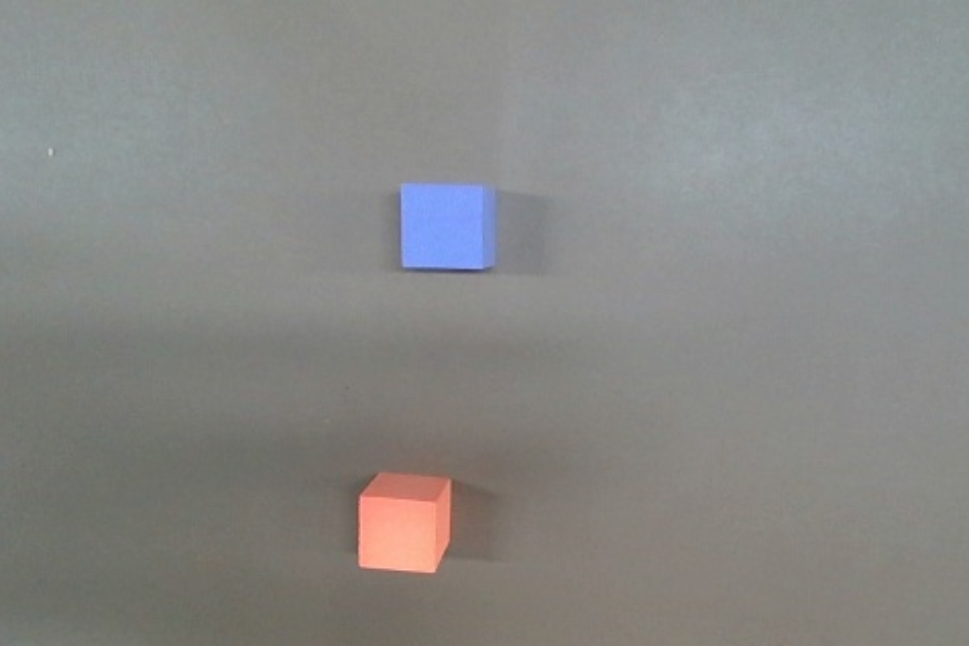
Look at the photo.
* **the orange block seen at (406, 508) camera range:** 616 mm
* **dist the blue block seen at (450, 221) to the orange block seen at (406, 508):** 224 mm
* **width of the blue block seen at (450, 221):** 67 mm
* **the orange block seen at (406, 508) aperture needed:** 70 mm
